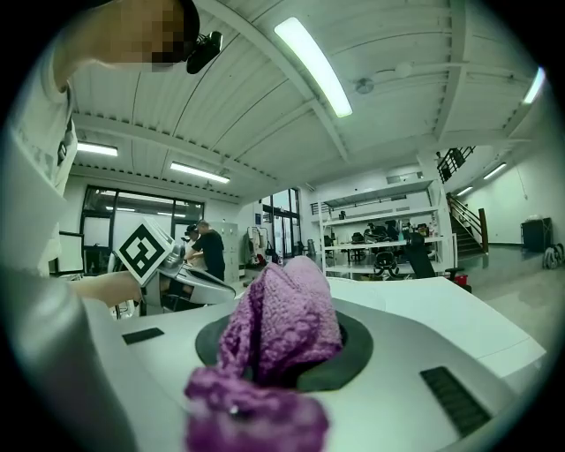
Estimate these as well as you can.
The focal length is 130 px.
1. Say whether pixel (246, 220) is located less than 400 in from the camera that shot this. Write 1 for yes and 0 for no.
1
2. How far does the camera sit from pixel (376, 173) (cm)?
594.7 cm.
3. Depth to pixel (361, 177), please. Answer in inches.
249.3 in.
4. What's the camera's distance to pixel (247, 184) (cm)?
371.2 cm.
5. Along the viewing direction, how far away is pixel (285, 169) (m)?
3.081 m.
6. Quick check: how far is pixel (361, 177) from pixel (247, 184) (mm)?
5970 mm.
